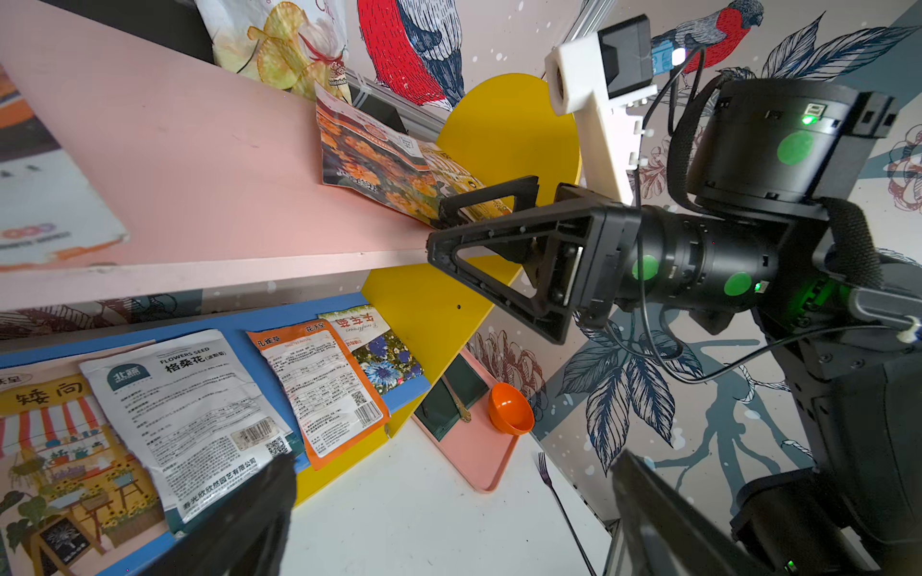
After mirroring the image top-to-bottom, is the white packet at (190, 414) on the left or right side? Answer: left
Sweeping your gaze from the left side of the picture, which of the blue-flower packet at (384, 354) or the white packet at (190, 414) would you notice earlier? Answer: the white packet
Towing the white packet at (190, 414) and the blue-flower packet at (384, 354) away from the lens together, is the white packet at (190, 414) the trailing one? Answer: yes
